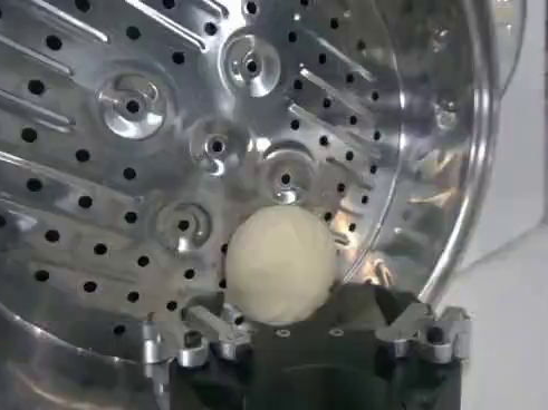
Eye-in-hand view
The point at (13,163) and the point at (132,247): which is further from the camera?
A: the point at (13,163)
B: the point at (132,247)
Answer: B
Say the depth of the point at (28,318).
A: 23.5 in
B: 7.8 in
C: 16.3 in
D: 11.3 in
Answer: B
Which lies at the greater depth: the point at (123,193) or the point at (308,104)?
A: the point at (123,193)
B: the point at (308,104)
Answer: B
